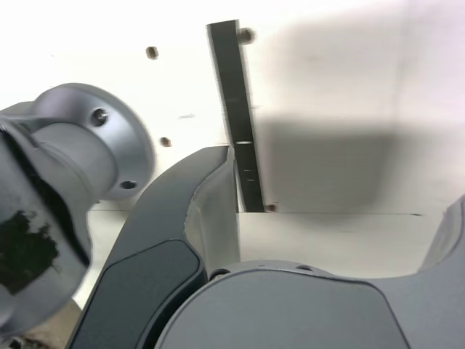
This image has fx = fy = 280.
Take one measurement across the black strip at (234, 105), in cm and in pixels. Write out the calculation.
Physical size ≈ 14.9 cm
Endpoints: (222, 22), (251, 211)
Size in the image = √((251 − 222)² + (211 − 22)²) = 191 px
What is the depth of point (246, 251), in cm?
28.1
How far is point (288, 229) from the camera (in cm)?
25.3
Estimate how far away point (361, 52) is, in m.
0.164
